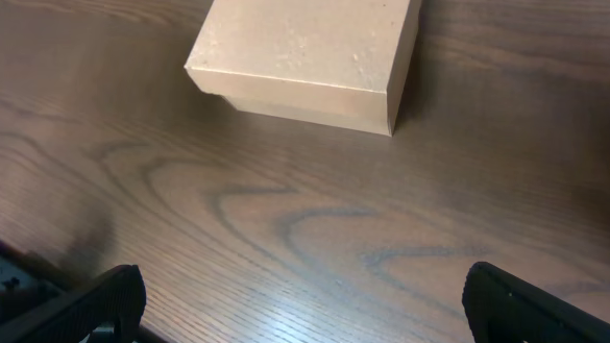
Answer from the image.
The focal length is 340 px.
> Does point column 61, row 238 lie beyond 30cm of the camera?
Yes
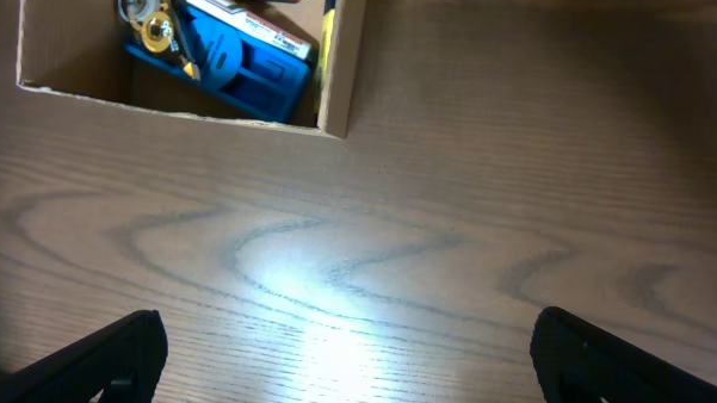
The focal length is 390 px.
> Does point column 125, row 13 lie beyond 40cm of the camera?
No
